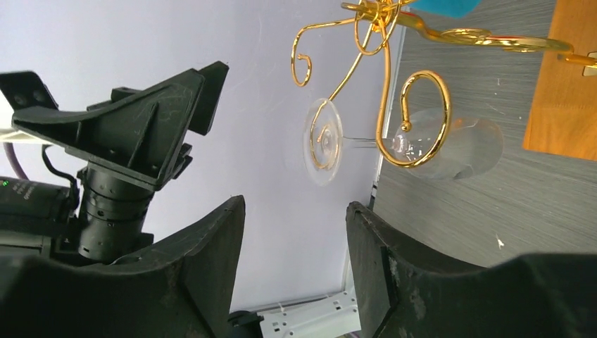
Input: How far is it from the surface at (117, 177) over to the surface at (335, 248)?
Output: 29.0 in
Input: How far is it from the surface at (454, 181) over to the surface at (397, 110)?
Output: 8.4 in
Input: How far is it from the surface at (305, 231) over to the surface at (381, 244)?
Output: 29.2 in
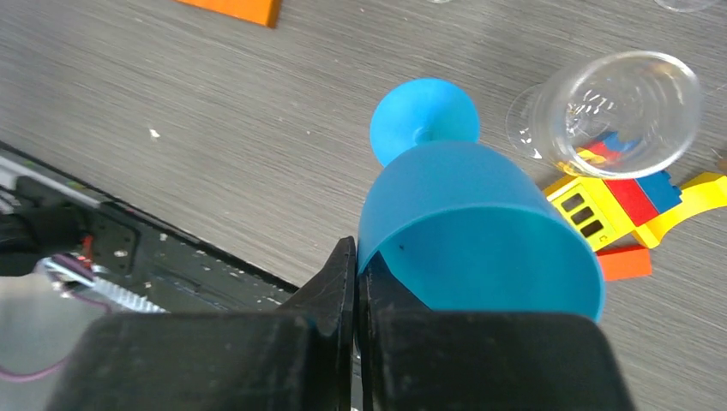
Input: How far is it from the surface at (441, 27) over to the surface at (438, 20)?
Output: 0.3 in
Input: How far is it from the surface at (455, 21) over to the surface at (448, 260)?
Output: 10.5 in
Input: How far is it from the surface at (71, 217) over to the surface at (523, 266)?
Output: 21.3 in
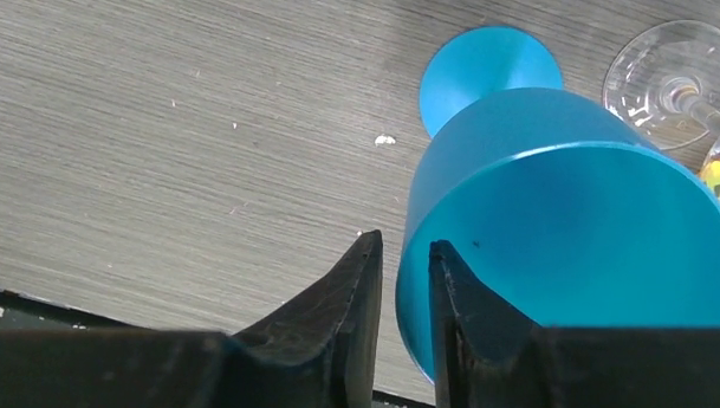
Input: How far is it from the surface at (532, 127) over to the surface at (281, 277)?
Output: 9.9 in
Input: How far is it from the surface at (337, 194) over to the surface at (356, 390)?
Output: 7.8 in
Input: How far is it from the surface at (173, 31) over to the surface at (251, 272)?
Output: 6.0 in
